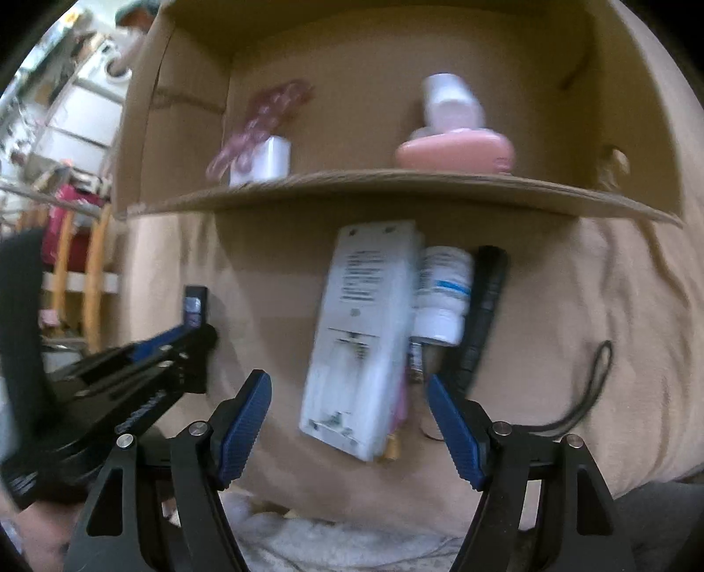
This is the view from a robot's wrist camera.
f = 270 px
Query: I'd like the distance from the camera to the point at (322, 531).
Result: 26 cm
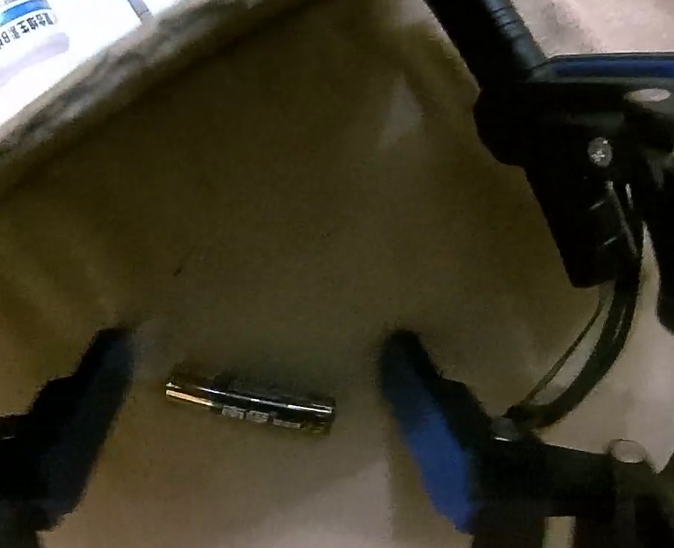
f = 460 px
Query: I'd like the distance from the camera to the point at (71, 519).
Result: 11 cm
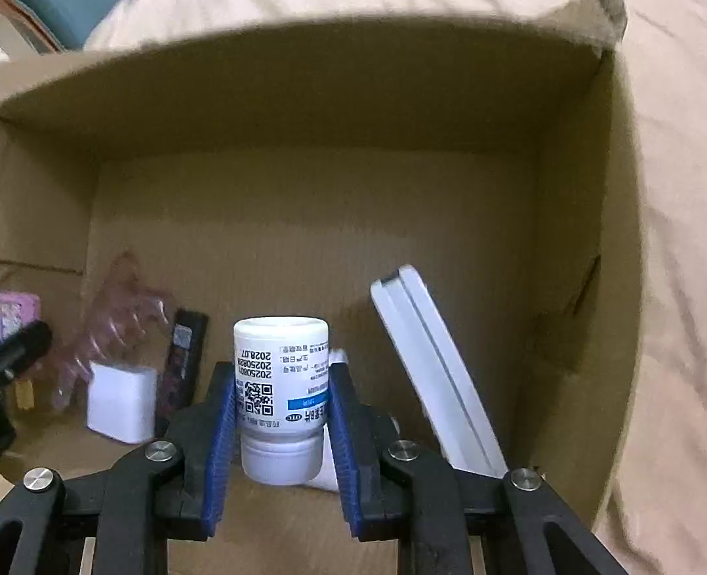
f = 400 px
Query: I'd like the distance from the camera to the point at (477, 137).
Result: 17 cm
